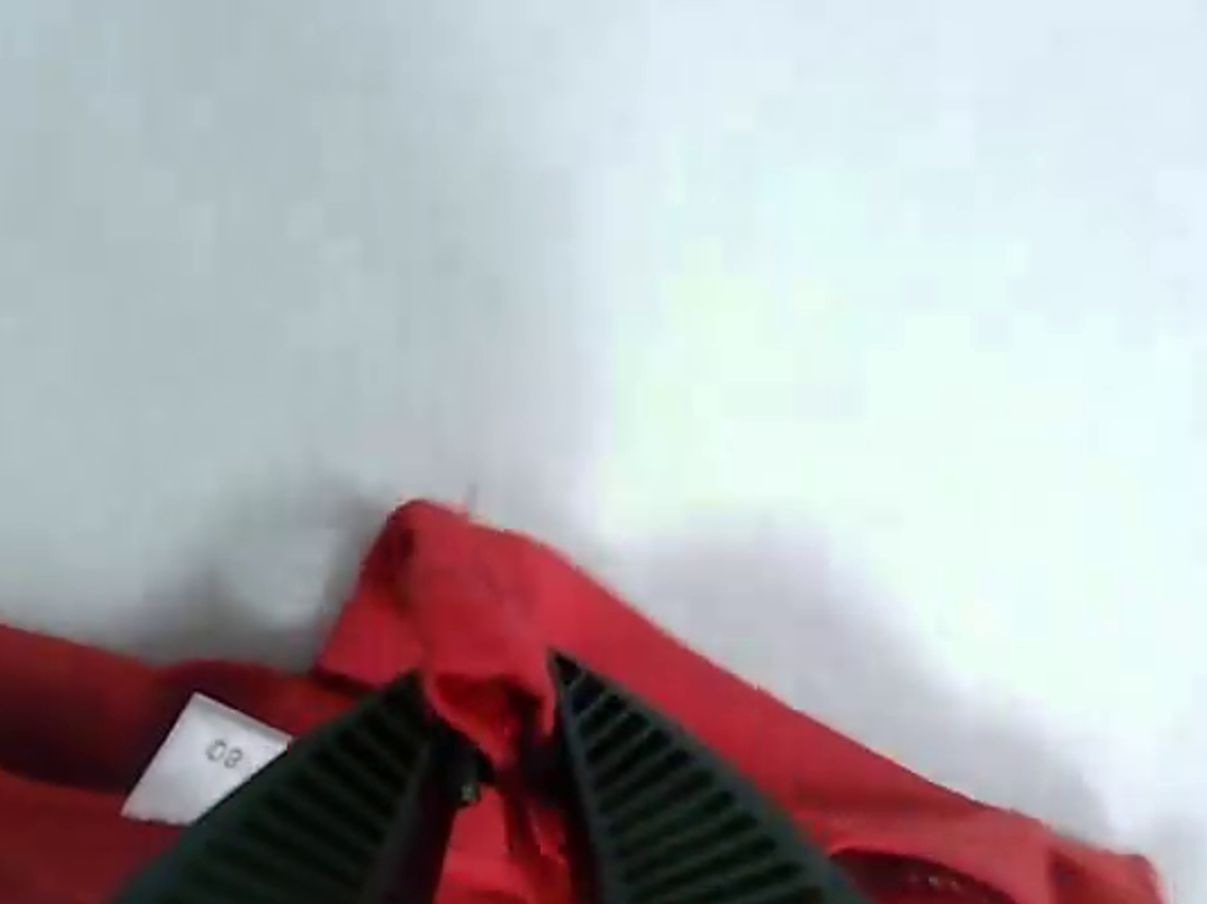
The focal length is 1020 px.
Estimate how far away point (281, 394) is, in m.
0.153
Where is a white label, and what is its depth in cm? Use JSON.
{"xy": [209, 755], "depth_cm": 13.5}
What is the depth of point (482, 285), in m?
0.153
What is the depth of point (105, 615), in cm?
15.5
